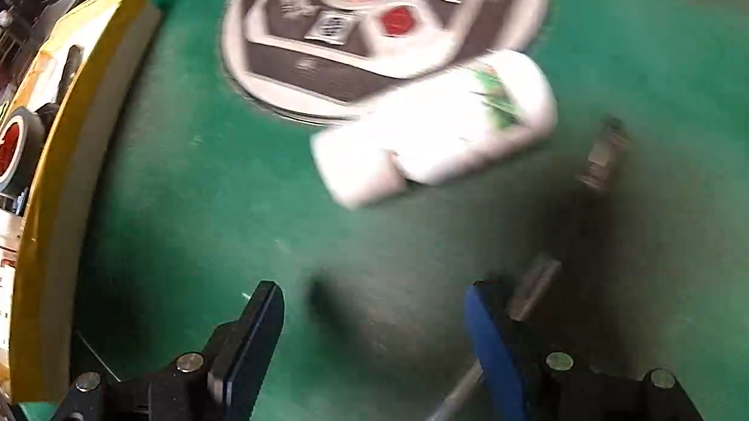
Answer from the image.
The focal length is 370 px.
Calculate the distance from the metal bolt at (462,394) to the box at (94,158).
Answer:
It comes to 23.7 centimeters.
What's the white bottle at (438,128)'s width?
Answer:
Best guess: 3.6 centimeters.
